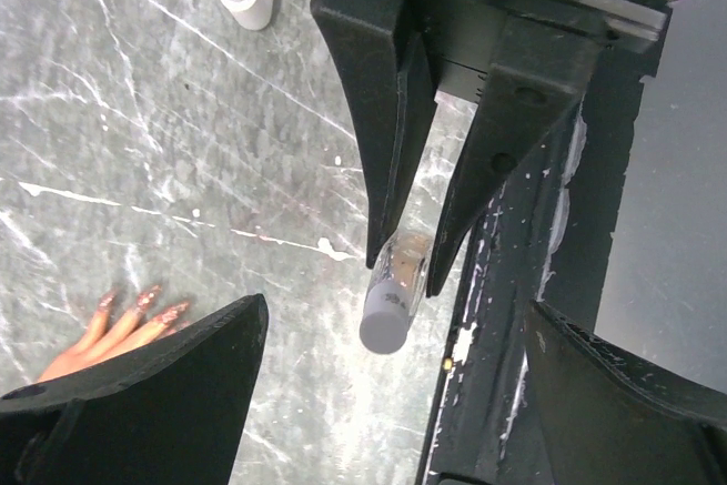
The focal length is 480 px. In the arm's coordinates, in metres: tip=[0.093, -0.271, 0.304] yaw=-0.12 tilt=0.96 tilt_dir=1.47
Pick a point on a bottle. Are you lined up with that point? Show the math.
Bottle: pixel (397, 278)
Spot straight below the gripper: (398, 306)
Offset right in the image ≈ -0.001 m
Offset up in the image ≈ 0.010 m
Image right, in the arm's axes = (cos(yaw), sin(yaw)) = (cos(-0.12), sin(-0.12)) = (0.993, -0.120)
Image up, in the arm's axes = (-sin(yaw), cos(yaw)) = (0.120, 0.993)
Move = offset right × image right + offset up × image up = -0.001 × (0.993, -0.120) + 0.010 × (0.120, 0.993) = (0.000, 0.010) m
Goal = tip + move = (0.093, -0.271) + (0.000, 0.010) = (0.093, -0.261) m
Distance to move = √(0.000² + 0.010²) = 0.010 m
Lined up (within 0.02 m)? 0.010 < 0.02, so yes
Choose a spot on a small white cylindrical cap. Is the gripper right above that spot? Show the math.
Small white cylindrical cap: pixel (385, 322)
Spot straight below the gripper: (398, 306)
Offset right in the image ≈ -0.005 m
Offset up in the image ≈ -0.006 m
Image right, in the arm's axes = (cos(yaw), sin(yaw)) = (cos(-0.12), sin(-0.12)) = (0.993, -0.120)
Image up, in the arm's axes = (-sin(yaw), cos(yaw)) = (0.120, 0.993)
Move = offset right × image right + offset up × image up = -0.005 × (0.993, -0.120) + (-0.006) × (0.120, 0.993) = (-0.006, -0.005) m
Goal = tip + move = (0.093, -0.271) + (-0.006, -0.005) = (0.087, -0.276) m
Distance to move = √((-0.006)² + (-0.005)²) = 0.008 m
Lined up (within 0.02 m)? 0.008 < 0.02, so yes
